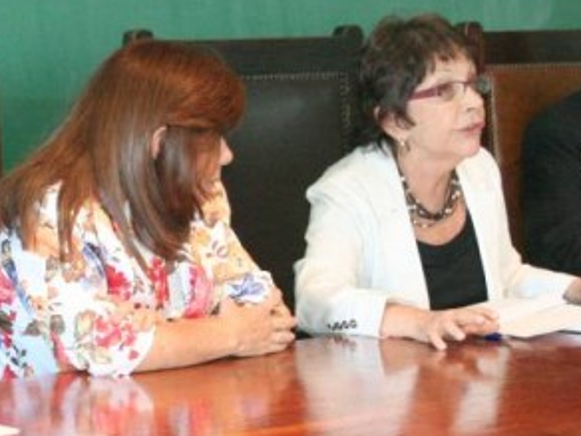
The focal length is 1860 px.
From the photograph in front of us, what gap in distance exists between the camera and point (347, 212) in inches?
130

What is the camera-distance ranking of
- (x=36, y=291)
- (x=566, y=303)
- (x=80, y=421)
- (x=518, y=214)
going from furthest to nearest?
(x=518, y=214), (x=566, y=303), (x=36, y=291), (x=80, y=421)

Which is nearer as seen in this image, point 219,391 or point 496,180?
point 219,391

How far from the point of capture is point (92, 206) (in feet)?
8.96

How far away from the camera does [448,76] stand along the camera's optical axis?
132 inches

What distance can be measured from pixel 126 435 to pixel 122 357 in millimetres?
377

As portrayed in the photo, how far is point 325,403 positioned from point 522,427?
0.84ft

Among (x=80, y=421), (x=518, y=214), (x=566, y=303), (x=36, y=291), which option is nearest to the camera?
(x=80, y=421)

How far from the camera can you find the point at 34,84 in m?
3.94

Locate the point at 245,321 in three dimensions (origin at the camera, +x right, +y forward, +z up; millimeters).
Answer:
(-64, 2670, -148)

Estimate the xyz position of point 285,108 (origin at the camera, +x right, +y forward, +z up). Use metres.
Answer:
(-0.01, 3.74, 0.22)

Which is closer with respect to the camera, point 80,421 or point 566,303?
point 80,421

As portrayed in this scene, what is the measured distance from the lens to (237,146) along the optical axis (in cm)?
366

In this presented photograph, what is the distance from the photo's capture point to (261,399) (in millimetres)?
2372

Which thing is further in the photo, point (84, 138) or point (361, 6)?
point (361, 6)

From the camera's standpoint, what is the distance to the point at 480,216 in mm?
3449

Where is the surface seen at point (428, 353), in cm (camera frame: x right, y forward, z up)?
(20, 275, -20)

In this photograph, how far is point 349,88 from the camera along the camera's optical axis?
3.85 meters

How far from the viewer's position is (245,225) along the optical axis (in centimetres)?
366

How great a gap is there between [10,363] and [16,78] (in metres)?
1.28

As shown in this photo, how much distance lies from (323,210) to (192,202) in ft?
1.71

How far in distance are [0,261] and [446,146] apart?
0.95m

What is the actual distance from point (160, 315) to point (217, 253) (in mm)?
229
